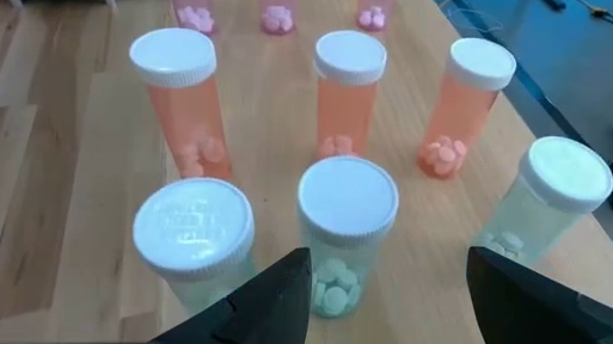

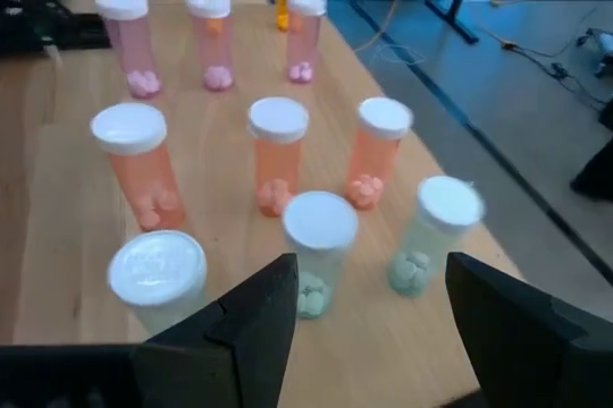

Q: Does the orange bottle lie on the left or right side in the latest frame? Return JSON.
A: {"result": "left"}
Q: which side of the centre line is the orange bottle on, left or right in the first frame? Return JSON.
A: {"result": "right"}
